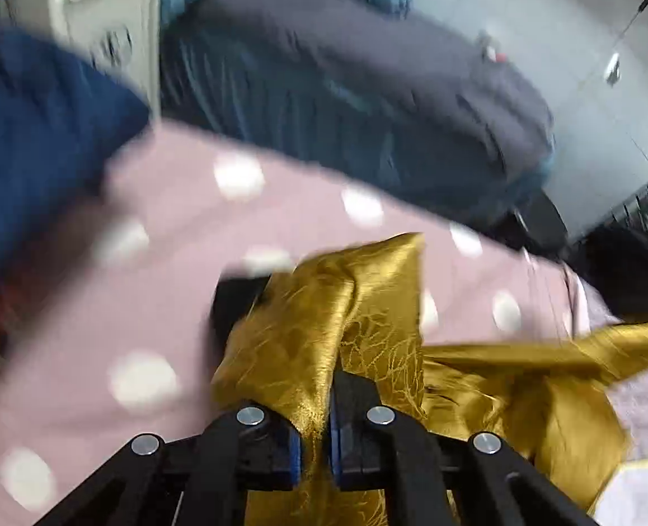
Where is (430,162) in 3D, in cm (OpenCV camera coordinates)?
(32.6, -30.6, 98.3)

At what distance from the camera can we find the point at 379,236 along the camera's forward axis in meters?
0.53

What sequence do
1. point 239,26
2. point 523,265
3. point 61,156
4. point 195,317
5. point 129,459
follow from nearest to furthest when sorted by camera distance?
1. point 129,459
2. point 61,156
3. point 195,317
4. point 523,265
5. point 239,26

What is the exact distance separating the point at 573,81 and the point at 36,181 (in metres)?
1.69

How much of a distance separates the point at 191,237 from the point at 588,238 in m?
1.57

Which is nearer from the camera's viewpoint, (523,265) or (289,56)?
(523,265)

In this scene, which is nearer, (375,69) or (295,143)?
(375,69)

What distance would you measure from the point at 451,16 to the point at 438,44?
0.42 metres

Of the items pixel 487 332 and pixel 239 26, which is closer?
pixel 487 332

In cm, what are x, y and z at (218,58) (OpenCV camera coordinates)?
(-40.8, -79.8, 112.5)

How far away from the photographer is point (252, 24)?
955mm

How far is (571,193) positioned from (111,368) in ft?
5.78

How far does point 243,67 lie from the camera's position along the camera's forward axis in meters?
1.10

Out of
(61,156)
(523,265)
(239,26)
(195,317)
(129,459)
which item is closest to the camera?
(129,459)

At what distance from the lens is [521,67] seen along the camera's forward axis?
1145 millimetres

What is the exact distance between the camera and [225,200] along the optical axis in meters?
0.47

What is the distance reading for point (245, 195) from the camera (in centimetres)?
49.0

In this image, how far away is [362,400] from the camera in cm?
8.9

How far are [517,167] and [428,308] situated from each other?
60.8 centimetres

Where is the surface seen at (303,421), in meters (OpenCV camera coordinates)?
(-0.005, 0.040, 0.081)

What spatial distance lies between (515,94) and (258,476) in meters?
1.16

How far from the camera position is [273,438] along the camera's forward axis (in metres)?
0.08

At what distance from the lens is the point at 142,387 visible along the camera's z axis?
0.32 m
